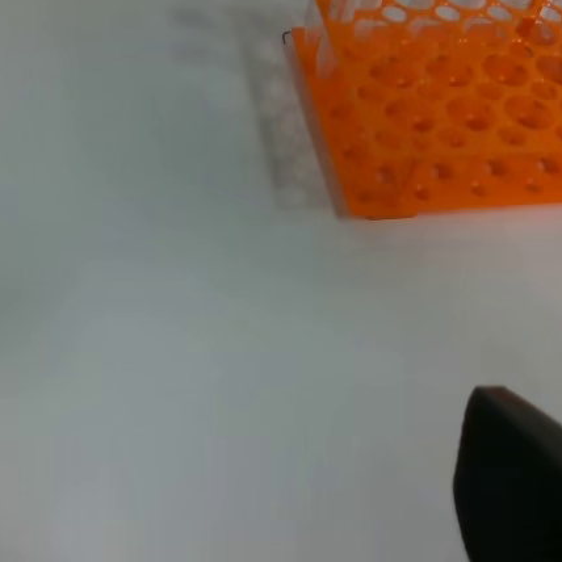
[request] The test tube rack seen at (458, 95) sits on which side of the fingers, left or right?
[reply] Right.
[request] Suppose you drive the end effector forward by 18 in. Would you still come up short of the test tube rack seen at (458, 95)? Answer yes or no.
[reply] No.
